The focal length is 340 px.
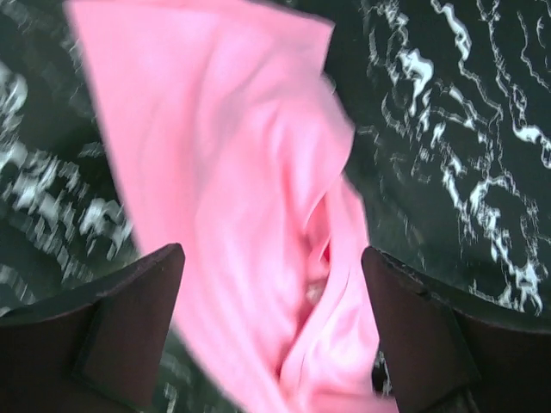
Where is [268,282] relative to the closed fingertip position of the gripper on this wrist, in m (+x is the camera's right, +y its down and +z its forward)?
(-0.005, 0.040, 0.123)

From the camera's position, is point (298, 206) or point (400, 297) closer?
point (400, 297)

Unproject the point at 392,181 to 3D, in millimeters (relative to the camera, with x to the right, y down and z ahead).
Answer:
(110, -27, 319)

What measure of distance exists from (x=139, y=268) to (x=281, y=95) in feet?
0.62

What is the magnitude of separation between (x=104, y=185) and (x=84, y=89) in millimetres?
77

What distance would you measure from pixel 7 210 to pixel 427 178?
0.37 meters

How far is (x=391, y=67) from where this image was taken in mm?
304

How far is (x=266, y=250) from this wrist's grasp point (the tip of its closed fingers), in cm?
11.9

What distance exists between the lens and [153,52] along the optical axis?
264mm

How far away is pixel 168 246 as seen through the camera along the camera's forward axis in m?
0.14

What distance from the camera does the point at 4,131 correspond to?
0.850ft

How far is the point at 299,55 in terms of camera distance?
0.920 feet

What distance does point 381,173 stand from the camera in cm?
31.6

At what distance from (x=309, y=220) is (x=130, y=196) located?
149mm

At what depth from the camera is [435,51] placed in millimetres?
308

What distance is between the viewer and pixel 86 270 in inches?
11.18

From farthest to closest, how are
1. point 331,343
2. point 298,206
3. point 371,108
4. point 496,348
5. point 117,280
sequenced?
point 371,108 > point 331,343 > point 298,206 > point 117,280 > point 496,348

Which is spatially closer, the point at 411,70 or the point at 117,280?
the point at 117,280

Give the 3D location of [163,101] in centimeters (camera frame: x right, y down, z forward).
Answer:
(-9.2, -8.8, 27.0)

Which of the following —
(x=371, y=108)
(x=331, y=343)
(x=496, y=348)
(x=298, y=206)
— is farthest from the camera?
(x=371, y=108)

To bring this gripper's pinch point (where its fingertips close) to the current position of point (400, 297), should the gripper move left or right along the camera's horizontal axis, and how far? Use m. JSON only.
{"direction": "right", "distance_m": 0.041}

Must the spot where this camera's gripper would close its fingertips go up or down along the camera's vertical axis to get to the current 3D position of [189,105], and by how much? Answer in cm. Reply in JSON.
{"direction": "up", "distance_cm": 10.4}

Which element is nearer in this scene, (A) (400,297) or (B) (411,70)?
(A) (400,297)

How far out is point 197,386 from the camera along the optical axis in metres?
0.32

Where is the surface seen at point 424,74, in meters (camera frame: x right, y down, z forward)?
(0.137, -0.126, 0.310)

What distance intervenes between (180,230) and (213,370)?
0.12 metres

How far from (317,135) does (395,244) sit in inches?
5.83
